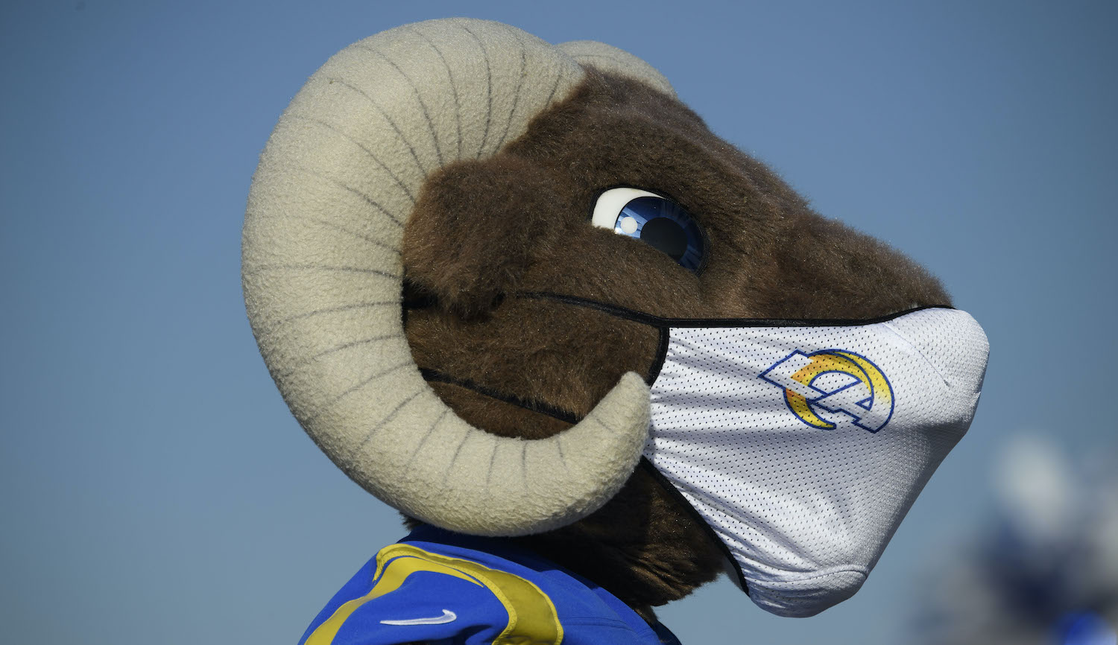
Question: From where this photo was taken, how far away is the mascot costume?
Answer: About 1.42 m.

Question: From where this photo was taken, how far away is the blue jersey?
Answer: About 1.37 m.

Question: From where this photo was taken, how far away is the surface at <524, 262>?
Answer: About 1.42 m.

